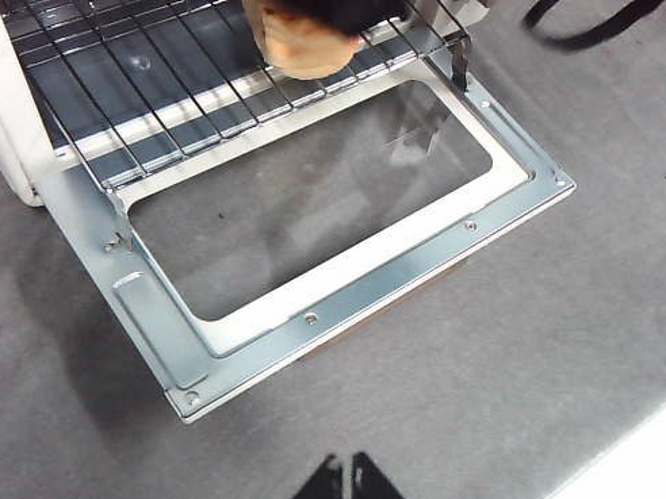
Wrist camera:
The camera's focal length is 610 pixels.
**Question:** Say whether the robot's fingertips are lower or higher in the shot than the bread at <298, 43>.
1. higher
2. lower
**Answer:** 2

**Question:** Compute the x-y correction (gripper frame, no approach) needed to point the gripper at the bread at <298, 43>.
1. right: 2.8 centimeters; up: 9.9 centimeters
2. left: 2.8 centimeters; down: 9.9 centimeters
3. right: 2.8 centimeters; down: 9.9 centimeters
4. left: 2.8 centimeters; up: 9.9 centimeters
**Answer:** 4

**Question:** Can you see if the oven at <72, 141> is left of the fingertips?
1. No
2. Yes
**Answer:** 2

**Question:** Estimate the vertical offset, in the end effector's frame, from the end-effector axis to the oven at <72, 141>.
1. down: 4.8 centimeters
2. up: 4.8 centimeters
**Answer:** 2

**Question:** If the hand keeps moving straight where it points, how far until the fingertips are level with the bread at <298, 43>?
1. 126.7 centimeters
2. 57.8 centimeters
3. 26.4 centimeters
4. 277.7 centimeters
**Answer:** 3

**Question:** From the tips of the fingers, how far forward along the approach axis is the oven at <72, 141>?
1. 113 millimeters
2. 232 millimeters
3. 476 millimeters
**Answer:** 2

